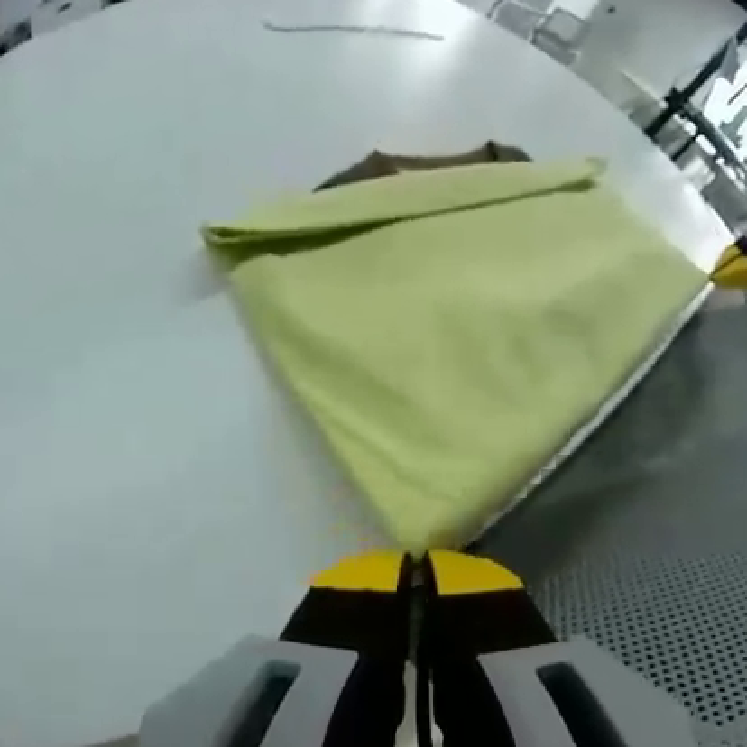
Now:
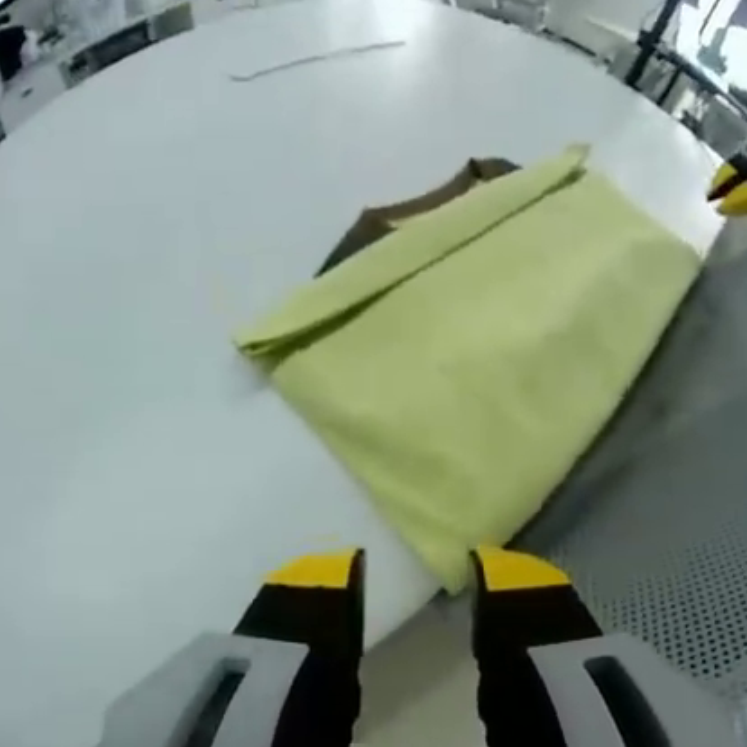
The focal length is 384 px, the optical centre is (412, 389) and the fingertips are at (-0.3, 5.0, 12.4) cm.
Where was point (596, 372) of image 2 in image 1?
[591, 362]
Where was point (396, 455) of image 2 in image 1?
[361, 388]
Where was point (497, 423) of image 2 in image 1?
[482, 385]
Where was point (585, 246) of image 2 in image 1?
[590, 246]
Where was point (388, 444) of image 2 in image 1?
[354, 374]
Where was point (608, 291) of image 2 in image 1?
[609, 289]
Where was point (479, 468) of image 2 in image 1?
[458, 428]
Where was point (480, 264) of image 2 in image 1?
[484, 231]
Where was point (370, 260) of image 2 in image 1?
[371, 192]
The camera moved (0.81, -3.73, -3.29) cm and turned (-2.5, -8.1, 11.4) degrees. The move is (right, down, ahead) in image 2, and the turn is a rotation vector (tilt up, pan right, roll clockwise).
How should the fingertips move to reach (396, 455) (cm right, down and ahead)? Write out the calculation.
Same point in image 1: (361, 388)
Lens distortion: small
Corrected for the turn = (361, 388) rotated by (2.5, 8.1, -11.4) degrees = (414, 376)
Disparity in y = 376 - 455 = -79 px
Pixels from centre = 376 - 389 = -13 px
Depth = (focal length * move down - pixels from centre * move ahead) / disparity = (384 * (-3.73) - (-13) * (-3.29)) / (-79) = (-1432.32 - 42.77) / (-79) = -1475.09 / (-79) = 18.7 cm
Right of the camera = (x - centre x) * depth / focal length = (396 - 412) * 18.7 / 384 = -0.8 cm
Down from the camera = (y - centre y) * depth / focal length = (455 - 389) * 18.7 / 384 = 3.2 cm
From the fingertips = (right, down, depth) - fingertips = (-0.8, 3.2, 18.7) - (-0.3, 5.0, 12.4) = (-0.5, -1.8, 6.3) cm
Between the fingers? no
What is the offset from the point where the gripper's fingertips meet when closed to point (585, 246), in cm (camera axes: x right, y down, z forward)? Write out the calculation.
Same point in image 1: (590, 246)
Lens distortion: too large to triangulate
Estimated depth ~ 26.6 cm
Right of the camera ~ 13.7 cm
Down from the camera ~ -11.3 cm
From the fingertips = (right, down, depth) - fingertips = (13.7, -11.3, 26.6) - (-0.3, 5.0, 12.4) = (14.0, -16.3, 14.2) cm
Between the fingers? no
